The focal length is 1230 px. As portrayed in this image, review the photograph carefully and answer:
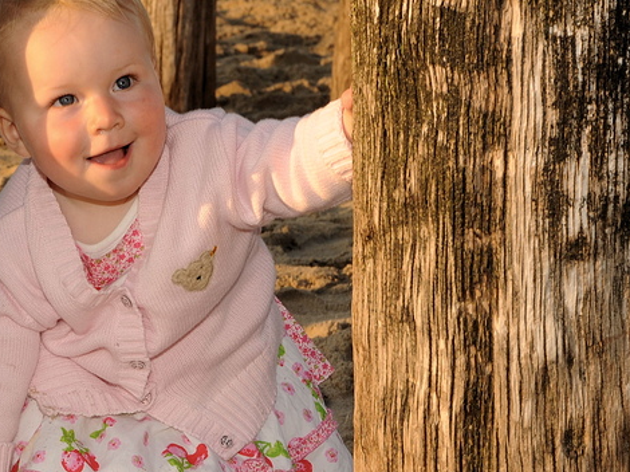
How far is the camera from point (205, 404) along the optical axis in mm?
2529

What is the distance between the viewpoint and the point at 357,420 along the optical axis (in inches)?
75.4

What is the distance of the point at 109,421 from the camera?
2505 mm

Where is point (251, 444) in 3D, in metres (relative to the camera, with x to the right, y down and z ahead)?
(-0.13, 0.43, 2.54)

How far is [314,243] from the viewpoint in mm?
4268

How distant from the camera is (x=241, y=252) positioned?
2.53 meters

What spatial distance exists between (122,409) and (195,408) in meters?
0.15

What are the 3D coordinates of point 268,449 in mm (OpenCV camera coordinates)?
(-96, 443, 2548)

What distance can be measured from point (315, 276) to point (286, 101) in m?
2.33

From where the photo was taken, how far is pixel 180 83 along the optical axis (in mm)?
5302

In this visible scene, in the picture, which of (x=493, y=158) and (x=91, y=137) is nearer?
(x=493, y=158)

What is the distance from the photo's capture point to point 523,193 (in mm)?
1638

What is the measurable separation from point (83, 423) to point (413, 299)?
103cm

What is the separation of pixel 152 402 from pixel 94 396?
118 mm

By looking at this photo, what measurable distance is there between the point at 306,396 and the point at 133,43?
88 cm

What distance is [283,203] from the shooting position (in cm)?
234

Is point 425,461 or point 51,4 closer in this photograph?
point 425,461

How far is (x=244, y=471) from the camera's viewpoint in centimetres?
253

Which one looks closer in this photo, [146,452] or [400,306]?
[400,306]

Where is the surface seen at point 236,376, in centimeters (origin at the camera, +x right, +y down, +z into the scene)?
(-16, 29, 257)

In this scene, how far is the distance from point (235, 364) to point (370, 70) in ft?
3.31
